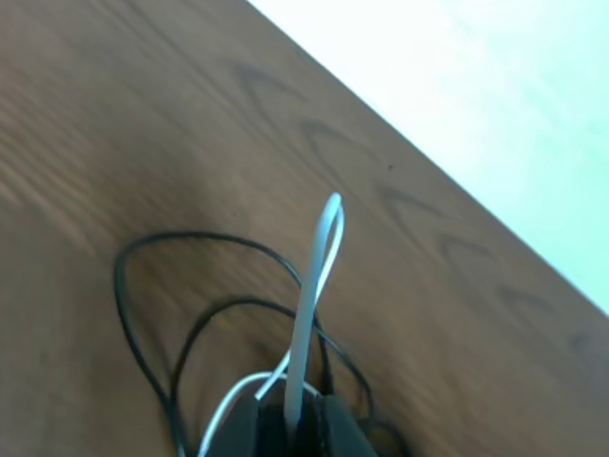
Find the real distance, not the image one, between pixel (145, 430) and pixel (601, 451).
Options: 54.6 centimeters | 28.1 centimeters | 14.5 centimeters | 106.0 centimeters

54.6 centimeters

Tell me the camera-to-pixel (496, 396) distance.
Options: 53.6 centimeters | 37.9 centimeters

53.6 centimeters

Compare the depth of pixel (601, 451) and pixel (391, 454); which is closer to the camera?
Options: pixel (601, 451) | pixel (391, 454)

pixel (391, 454)

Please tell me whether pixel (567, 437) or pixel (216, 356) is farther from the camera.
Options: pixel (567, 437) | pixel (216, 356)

pixel (567, 437)

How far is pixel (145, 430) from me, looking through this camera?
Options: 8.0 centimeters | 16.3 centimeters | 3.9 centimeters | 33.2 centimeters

33.2 centimeters

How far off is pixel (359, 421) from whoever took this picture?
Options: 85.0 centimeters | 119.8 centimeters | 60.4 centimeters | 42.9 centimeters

42.9 centimeters

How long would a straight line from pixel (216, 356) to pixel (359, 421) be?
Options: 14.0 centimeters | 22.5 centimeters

14.0 centimeters

